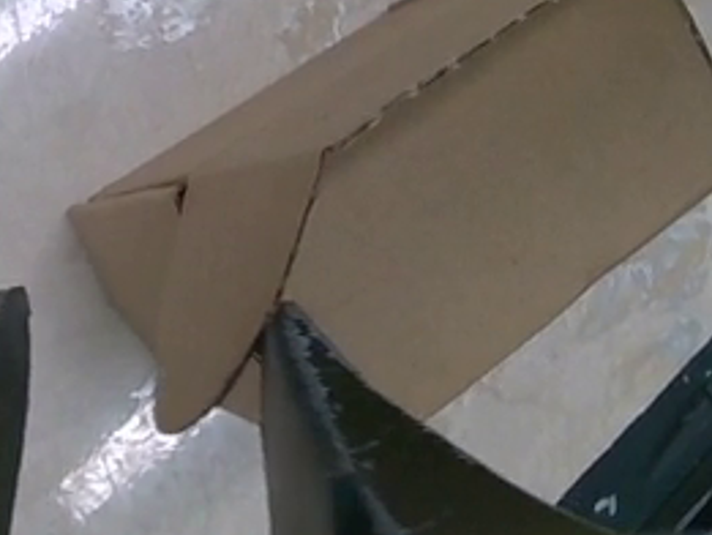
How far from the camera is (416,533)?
2.98 inches

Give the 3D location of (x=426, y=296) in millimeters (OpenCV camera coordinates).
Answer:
(12, 5, 197)

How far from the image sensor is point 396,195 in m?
0.20

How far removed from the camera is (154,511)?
0.919 ft

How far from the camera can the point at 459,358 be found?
0.657 feet

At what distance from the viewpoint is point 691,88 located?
22.2 cm

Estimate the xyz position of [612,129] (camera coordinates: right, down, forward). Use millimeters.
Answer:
(49, -27, 214)

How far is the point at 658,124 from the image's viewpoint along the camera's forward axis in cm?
21.9

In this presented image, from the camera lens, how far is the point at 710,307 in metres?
0.35

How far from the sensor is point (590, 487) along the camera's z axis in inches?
13.18

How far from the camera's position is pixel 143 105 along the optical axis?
28.0 cm

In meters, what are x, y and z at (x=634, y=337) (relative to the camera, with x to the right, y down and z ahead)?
(0.083, 0.020, 0.342)
